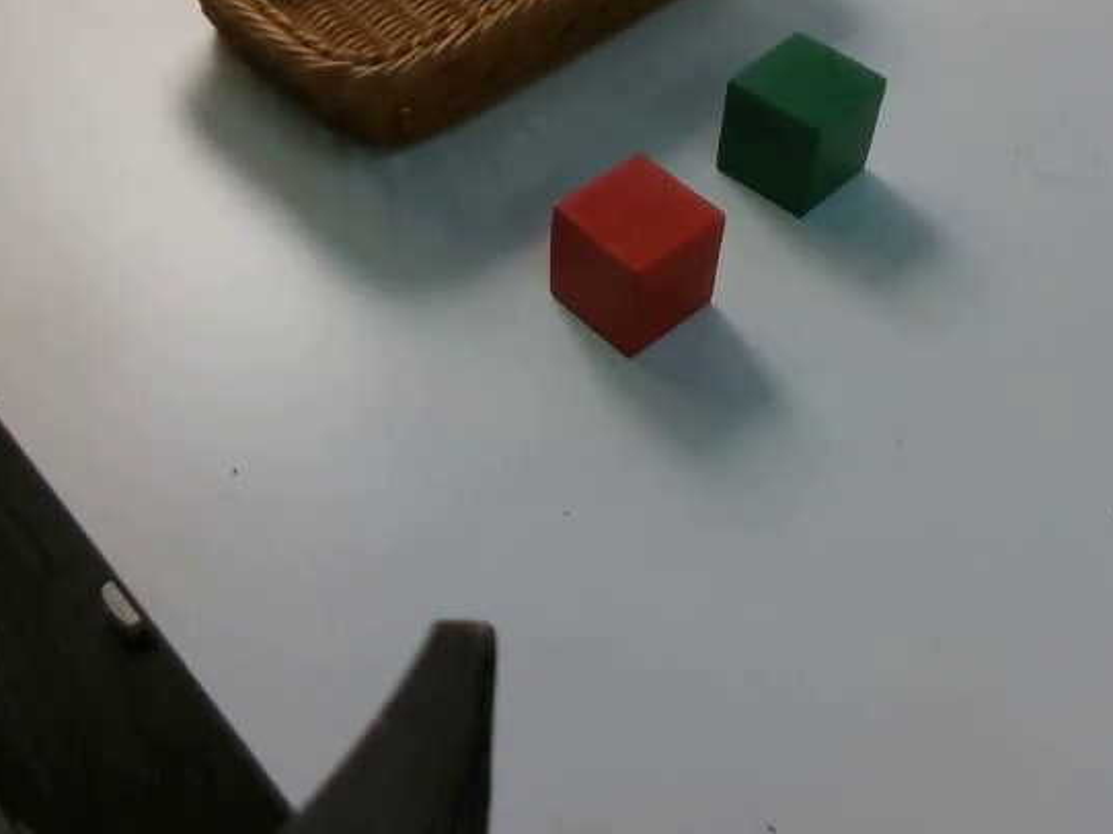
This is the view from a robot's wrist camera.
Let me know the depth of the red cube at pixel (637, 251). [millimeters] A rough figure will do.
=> 471 mm
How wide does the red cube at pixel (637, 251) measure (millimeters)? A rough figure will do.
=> 74 mm
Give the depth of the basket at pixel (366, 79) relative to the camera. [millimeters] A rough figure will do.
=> 515 mm
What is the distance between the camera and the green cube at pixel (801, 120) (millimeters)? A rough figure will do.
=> 523 mm
